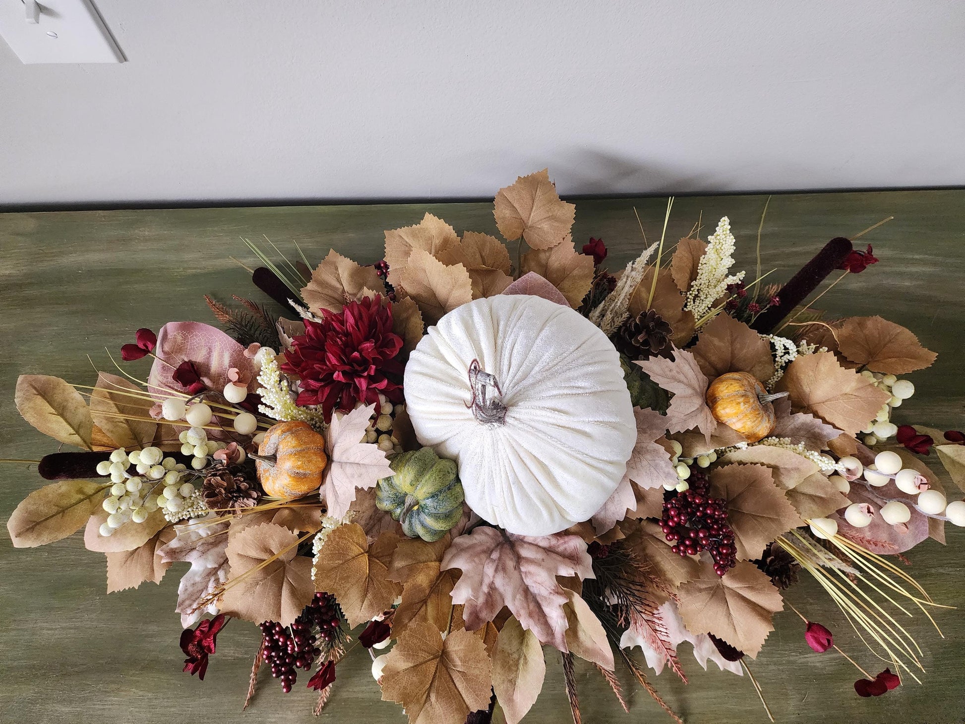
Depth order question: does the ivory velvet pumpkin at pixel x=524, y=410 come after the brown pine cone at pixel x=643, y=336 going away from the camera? No.
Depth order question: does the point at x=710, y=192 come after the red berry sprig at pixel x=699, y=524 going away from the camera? Yes.
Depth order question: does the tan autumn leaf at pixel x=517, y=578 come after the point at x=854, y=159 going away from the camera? No.
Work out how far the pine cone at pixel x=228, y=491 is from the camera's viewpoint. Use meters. Approx. 0.512 meters.
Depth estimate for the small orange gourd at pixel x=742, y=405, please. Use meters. Approx. 0.525 meters.
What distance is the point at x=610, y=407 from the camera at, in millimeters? Approx. 465 millimeters.
